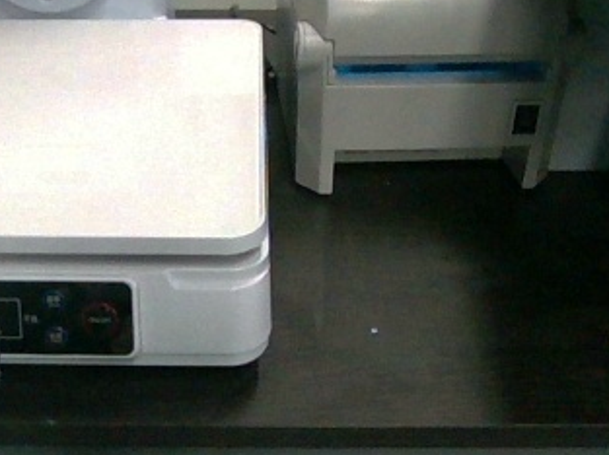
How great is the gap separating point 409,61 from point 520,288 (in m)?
0.15

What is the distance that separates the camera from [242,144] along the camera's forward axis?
421 millimetres

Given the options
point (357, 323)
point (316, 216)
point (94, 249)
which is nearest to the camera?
point (94, 249)

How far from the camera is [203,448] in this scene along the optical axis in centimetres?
38.0

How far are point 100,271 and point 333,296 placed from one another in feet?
0.51

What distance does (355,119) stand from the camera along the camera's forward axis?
20.16 inches

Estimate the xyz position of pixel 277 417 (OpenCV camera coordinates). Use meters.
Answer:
(-0.014, 0.089, 0.381)

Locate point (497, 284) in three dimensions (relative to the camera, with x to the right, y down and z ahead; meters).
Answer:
(0.111, 0.033, 0.475)

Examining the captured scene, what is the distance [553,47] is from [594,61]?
0.04 m

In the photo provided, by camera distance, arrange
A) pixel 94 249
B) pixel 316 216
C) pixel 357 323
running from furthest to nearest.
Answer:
pixel 316 216 > pixel 357 323 > pixel 94 249

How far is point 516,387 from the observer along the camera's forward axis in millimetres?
407

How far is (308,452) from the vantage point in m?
0.38

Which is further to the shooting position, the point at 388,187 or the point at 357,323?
the point at 388,187

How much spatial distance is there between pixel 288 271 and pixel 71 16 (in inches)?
12.69

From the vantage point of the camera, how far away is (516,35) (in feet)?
1.62

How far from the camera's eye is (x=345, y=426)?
380 mm

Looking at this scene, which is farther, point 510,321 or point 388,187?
point 388,187

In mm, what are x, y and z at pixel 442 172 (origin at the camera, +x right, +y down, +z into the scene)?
(98, -41, 577)

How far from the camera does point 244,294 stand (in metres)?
0.36

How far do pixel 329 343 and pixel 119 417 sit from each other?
0.12m

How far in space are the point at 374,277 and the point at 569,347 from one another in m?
0.11

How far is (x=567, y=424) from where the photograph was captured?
0.39 m

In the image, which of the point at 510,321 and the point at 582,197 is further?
the point at 582,197
